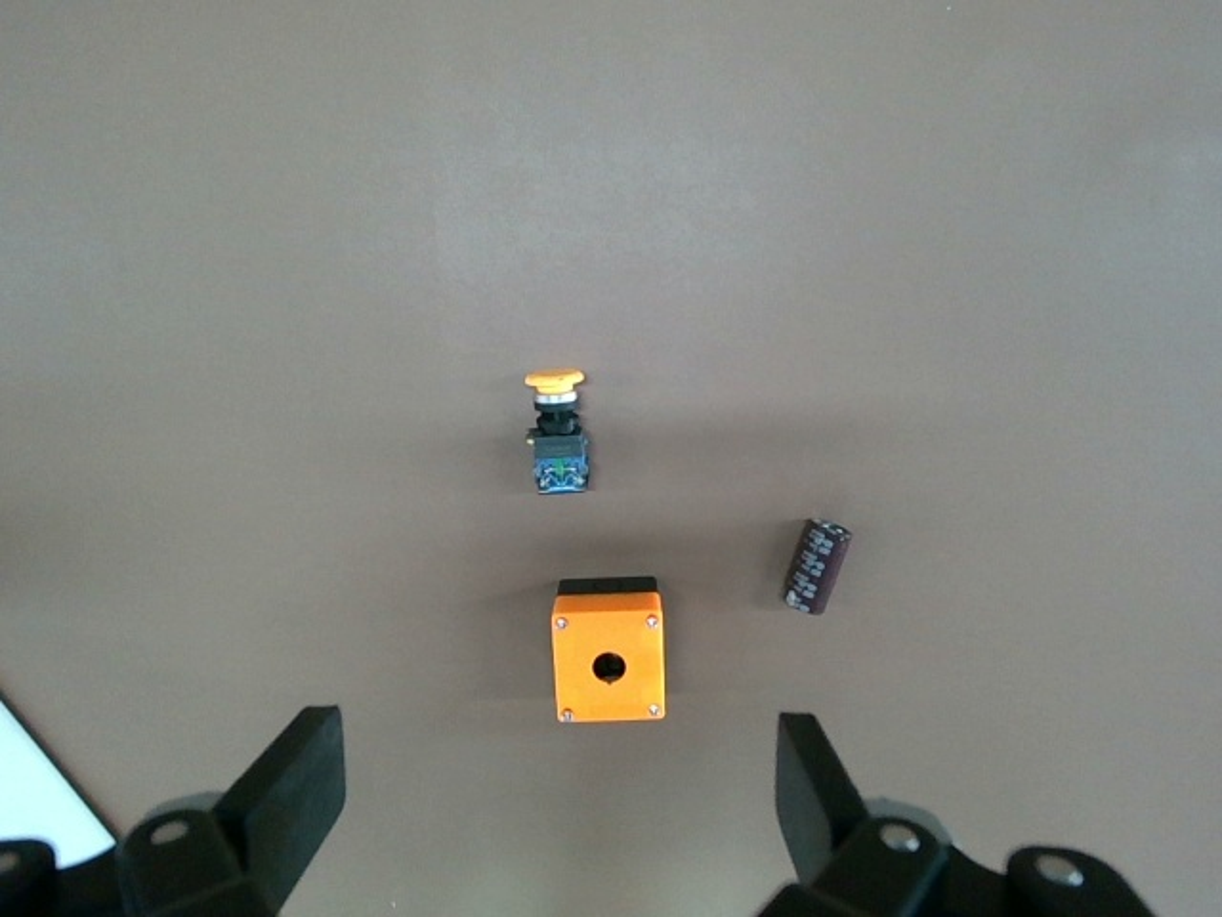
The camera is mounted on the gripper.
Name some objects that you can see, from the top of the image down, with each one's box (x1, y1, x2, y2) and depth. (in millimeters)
- black cylindrical capacitor: [783, 520, 852, 613], 508 mm
- yellow push button switch: [552, 577, 666, 722], 488 mm

